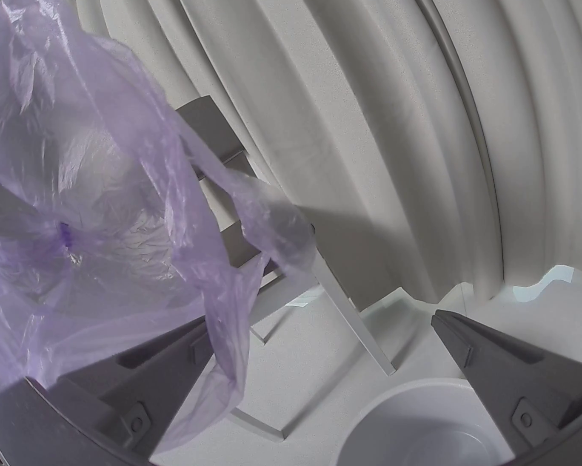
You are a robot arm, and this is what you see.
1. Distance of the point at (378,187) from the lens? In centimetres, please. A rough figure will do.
Roughly 42 cm from the viewpoint.
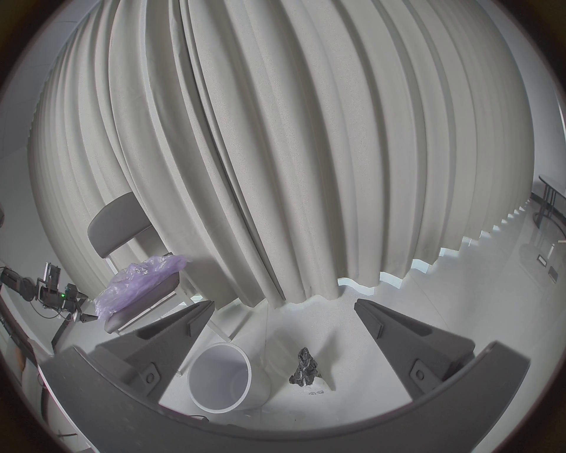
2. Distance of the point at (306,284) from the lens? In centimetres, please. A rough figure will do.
Roughly 68 cm from the viewpoint.
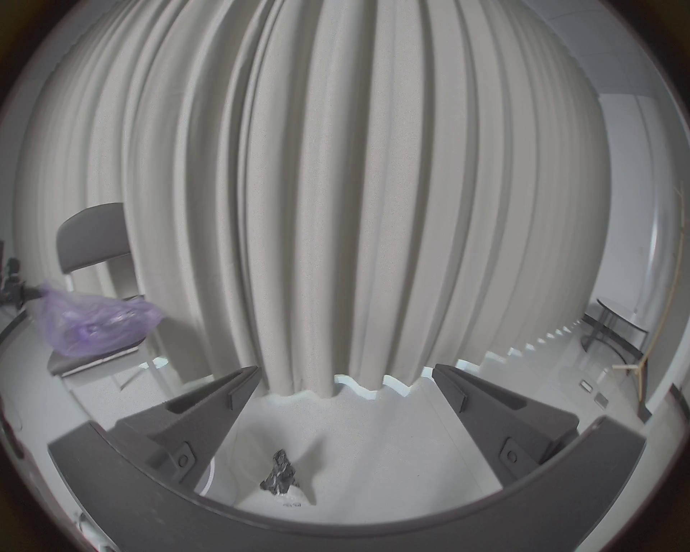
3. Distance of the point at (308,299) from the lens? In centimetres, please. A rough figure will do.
Roughly 55 cm from the viewpoint.
